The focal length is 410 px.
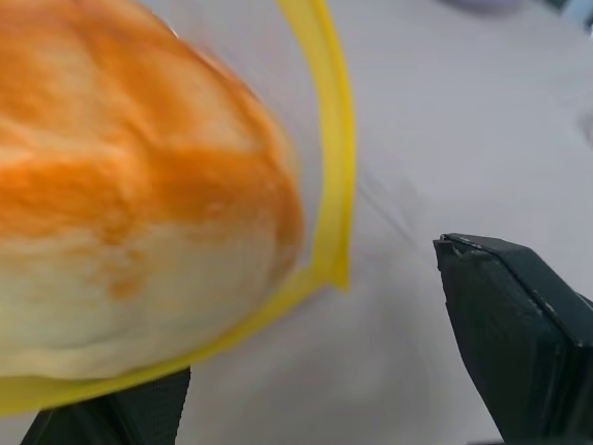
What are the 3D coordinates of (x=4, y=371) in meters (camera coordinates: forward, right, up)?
(0.058, -0.044, -0.022)

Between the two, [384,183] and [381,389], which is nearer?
[381,389]

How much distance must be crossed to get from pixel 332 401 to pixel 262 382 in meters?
0.019

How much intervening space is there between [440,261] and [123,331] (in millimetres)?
69

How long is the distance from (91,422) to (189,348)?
18 mm

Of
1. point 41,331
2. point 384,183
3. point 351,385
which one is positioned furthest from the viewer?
point 384,183

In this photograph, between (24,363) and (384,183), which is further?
(384,183)

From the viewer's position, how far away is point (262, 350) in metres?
0.106

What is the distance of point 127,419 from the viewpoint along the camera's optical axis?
64 millimetres

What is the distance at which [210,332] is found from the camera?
70 millimetres

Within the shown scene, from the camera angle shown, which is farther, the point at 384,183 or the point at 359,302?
the point at 384,183

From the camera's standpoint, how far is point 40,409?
0.204 feet

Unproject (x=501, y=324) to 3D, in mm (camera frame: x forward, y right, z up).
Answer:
(67, 33, -17)

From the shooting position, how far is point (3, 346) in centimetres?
5.5

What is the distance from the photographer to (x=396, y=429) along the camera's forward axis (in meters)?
0.101

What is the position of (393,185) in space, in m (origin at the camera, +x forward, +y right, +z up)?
(0.167, 0.039, 0.015)

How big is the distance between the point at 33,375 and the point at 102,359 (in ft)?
0.040

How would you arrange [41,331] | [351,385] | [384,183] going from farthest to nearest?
[384,183] → [351,385] → [41,331]

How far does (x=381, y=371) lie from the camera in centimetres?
11.0

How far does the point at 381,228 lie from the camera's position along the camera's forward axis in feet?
0.487

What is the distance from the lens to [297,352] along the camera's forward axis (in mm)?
109

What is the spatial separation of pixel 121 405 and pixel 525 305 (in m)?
0.065

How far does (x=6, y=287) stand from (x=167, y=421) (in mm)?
37
